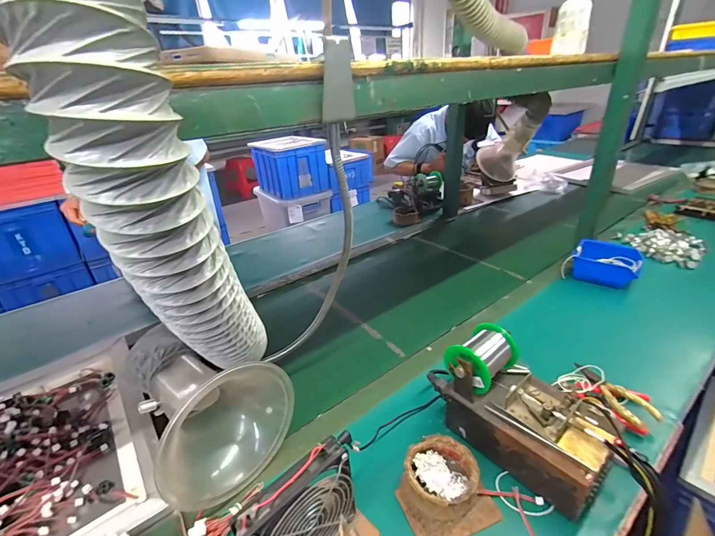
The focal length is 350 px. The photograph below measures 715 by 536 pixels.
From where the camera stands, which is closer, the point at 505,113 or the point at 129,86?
the point at 129,86

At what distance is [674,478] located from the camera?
0.792 metres

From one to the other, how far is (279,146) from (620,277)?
245.6cm

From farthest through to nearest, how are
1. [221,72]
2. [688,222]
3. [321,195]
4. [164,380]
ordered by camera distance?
[321,195], [688,222], [164,380], [221,72]

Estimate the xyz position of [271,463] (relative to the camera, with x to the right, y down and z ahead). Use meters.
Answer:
(-0.117, 0.267, 0.482)

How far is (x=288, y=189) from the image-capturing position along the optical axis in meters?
2.767

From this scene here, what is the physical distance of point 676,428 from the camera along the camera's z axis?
0.492 metres

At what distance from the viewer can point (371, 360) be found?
0.676m

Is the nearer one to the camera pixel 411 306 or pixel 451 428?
pixel 451 428

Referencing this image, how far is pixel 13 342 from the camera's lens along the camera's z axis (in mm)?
1228

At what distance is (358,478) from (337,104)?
1.482 feet

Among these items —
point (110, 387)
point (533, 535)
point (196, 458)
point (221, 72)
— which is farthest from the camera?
point (110, 387)

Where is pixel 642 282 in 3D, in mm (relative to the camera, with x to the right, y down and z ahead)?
(705, 36, 875)

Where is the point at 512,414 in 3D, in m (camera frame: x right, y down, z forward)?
(0.196, 0.185, 0.445)

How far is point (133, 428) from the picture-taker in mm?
526

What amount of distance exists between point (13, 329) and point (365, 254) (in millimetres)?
1258

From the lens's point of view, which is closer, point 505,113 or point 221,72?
point 221,72

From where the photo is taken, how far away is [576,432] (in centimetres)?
40.8

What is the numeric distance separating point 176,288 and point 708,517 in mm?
1148

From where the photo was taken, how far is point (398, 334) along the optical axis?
0.853 m

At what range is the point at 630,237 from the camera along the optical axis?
1032 mm

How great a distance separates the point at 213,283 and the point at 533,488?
1.426 ft

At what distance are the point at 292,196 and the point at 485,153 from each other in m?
1.740
